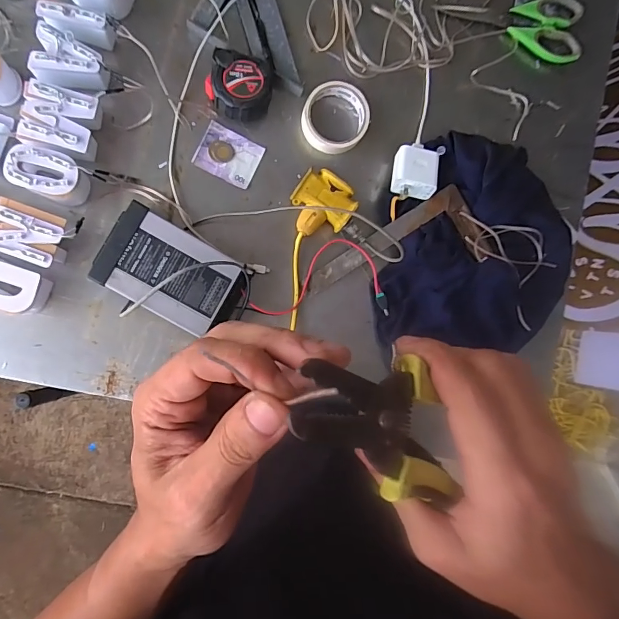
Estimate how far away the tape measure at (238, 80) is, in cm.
55.5
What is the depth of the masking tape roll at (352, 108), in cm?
57.4
